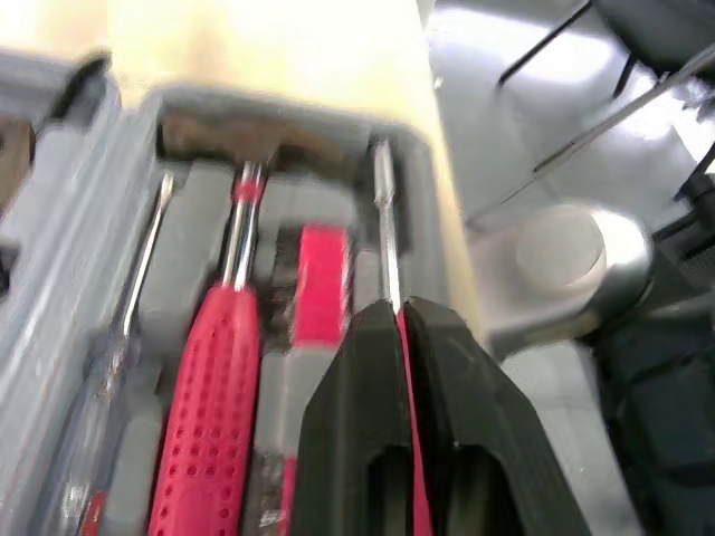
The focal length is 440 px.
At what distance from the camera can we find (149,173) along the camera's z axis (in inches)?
6.15

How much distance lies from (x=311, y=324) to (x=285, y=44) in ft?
0.573

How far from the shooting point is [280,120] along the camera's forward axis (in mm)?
174

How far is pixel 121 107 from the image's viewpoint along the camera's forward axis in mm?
166

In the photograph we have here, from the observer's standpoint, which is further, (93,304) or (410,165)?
(410,165)

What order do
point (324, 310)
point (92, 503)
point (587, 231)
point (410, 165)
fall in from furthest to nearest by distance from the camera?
point (587, 231)
point (410, 165)
point (324, 310)
point (92, 503)

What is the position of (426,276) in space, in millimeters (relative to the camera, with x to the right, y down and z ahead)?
(24, 3, 157)

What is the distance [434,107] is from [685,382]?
0.194 metres

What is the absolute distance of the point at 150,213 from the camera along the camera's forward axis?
0.147 meters

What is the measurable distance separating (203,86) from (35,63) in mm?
63

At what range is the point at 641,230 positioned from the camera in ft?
0.932

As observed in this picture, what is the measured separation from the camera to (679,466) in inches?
8.50

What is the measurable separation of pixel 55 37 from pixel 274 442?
0.210 m

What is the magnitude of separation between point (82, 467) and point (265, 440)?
0.145 feet

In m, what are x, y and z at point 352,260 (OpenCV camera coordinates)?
(-0.003, -0.003, 0.156)

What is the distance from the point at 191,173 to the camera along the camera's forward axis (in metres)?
0.157

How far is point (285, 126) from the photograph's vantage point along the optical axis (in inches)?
6.85

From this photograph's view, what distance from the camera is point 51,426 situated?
10.5 centimetres

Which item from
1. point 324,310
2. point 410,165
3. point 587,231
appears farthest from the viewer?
point 587,231

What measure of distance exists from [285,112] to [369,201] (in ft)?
0.161

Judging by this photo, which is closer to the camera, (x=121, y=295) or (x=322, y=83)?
(x=121, y=295)

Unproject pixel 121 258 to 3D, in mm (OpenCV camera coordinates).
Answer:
(-73, -3, 133)
